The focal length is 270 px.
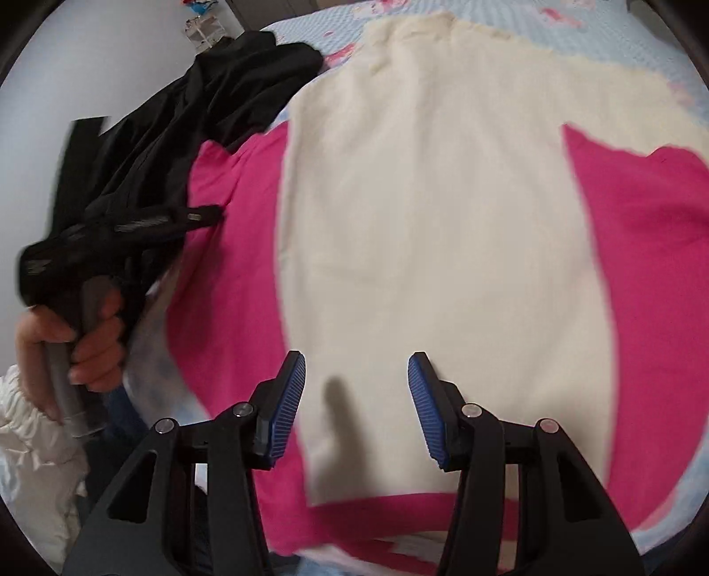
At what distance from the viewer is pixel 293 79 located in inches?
14.25

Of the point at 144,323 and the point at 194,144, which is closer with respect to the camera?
the point at 144,323

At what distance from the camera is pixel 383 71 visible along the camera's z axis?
0.27 meters

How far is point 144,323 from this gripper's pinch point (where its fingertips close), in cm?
16.0

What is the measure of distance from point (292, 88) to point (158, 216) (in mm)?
349

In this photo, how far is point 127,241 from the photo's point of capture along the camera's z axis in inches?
5.24

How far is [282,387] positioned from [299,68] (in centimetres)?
53.7

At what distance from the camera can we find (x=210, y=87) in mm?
325

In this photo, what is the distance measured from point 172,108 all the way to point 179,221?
1.196ft

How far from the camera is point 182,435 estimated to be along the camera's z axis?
0.208 feet

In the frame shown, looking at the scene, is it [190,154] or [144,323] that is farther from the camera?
[190,154]

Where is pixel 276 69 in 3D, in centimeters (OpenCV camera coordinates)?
(-13.8, -40.9, 36.0)

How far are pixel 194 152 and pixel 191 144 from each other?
0.066ft

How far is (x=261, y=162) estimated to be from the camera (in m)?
0.22

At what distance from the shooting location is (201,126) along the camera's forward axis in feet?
1.01

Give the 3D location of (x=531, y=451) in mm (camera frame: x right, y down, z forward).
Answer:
(54, 47, 58)

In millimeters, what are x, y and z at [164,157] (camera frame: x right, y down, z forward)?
(-253, -182, 270)

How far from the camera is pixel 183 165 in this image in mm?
280

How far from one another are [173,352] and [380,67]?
398 millimetres

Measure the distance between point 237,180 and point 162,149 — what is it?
17.5 cm

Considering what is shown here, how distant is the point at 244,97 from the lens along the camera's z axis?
34.6 centimetres

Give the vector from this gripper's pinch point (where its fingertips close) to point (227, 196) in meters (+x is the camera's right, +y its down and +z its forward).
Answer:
(-0.117, -0.126, 0.095)

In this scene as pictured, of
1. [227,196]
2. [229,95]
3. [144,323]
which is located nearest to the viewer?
[144,323]

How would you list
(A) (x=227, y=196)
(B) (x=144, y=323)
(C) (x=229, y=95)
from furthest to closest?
1. (C) (x=229, y=95)
2. (A) (x=227, y=196)
3. (B) (x=144, y=323)
